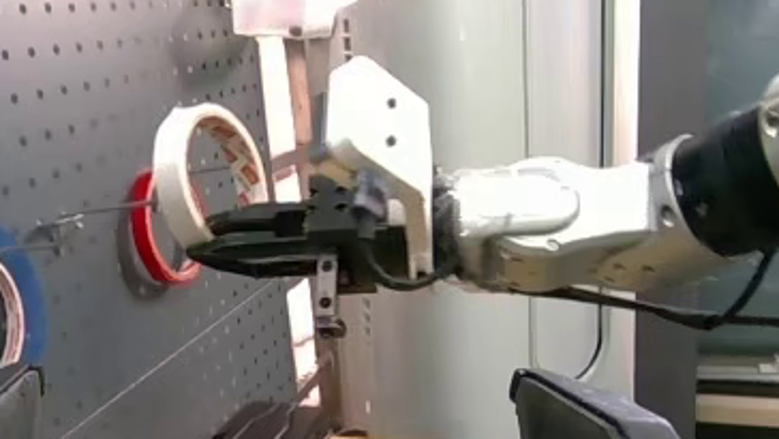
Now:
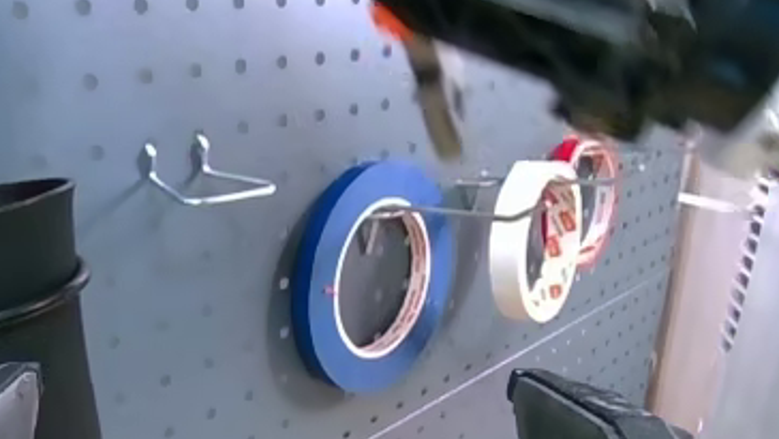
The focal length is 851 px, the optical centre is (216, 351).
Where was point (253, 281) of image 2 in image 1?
out of view
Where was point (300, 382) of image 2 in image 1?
out of view
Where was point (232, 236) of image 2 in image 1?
out of view
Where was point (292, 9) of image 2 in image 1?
out of view
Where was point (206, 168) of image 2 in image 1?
out of view
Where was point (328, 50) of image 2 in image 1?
out of view
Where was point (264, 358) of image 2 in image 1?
out of view
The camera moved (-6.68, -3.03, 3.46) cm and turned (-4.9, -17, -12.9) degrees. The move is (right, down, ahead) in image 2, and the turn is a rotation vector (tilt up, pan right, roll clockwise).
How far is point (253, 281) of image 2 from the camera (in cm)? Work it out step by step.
Match in image 1: out of view, so can't triangulate
Depth ≈ 37.7 cm
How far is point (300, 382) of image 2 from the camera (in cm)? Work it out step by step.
Match in image 1: out of view, so can't triangulate
Depth ≈ 41.7 cm
